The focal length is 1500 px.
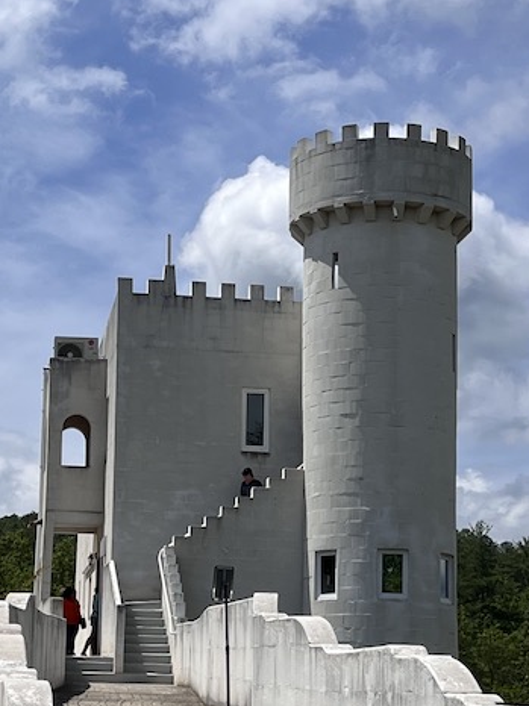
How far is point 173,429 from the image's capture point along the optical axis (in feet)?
104

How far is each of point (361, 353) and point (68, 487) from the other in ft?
28.3

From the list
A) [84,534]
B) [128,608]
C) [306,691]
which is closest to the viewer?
[306,691]

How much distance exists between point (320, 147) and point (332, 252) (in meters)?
2.09

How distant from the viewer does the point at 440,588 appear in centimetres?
2835

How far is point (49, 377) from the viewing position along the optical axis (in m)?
33.3

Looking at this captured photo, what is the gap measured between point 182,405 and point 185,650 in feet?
32.8

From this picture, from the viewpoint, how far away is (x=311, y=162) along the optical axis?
2990 centimetres

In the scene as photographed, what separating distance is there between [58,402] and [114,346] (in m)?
1.85

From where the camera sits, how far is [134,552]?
30.9 meters

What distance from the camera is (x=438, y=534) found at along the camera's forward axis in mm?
28676

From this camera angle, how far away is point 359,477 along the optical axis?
93.6 feet

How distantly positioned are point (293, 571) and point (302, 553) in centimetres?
40

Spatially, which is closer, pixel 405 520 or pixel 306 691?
pixel 306 691

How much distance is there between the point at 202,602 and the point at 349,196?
27.3ft

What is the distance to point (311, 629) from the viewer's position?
47.4 ft

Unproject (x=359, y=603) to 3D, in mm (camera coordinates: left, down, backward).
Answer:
(-1791, 4701, -27941)

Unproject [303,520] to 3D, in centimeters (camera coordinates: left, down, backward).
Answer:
(-77, 329, -2935)

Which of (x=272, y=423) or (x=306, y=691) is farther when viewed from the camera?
(x=272, y=423)

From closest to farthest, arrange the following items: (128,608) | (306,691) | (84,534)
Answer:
(306,691)
(128,608)
(84,534)

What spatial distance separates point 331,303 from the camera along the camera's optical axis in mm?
29366

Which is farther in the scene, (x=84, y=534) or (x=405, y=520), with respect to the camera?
(x=84, y=534)

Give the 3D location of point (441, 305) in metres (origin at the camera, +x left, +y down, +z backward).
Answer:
(-3.47, -0.92, -29.59)
